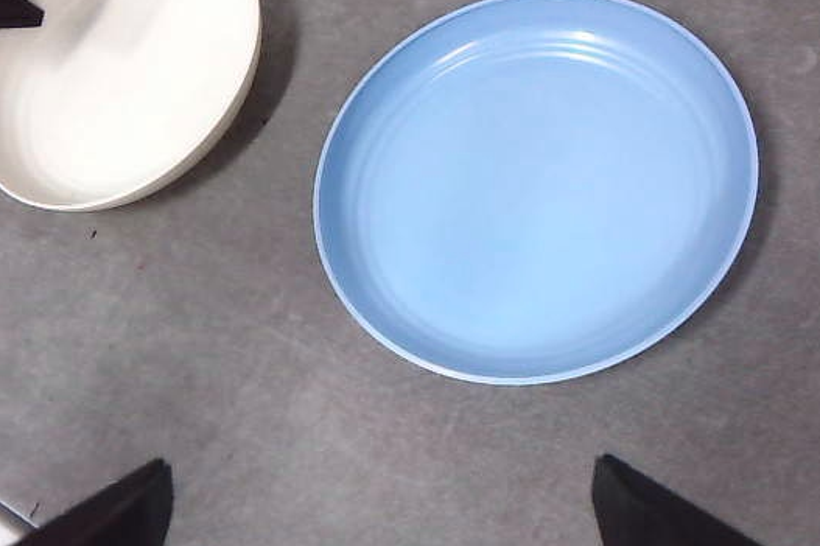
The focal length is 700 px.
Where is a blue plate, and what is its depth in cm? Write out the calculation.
Position in the image: (537, 175)
Endpoints: (316, 187), (756, 187)
Apparent size = 756 − 316 = 440 px
True size ≈ 20.0 cm
Distance from the camera = focal length × true size / apparent size = 700 × 20.0 / 440 = 31.8 cm
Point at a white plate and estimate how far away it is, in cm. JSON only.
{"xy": [101, 103], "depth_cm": 44.4}
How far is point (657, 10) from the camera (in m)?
0.36
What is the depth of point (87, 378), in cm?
38.6
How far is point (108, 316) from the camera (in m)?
0.40
